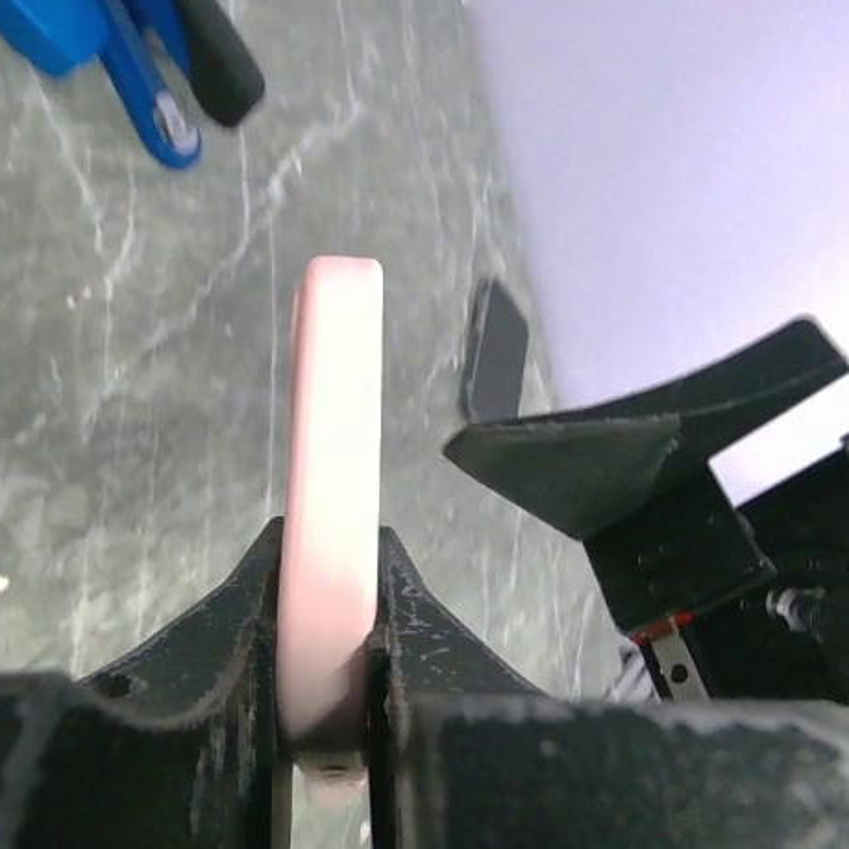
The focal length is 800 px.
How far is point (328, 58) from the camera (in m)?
0.550
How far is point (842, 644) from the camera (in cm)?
20.8
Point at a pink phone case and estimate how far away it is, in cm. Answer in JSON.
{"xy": [333, 396], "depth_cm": 11.2}
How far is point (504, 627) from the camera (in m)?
0.592
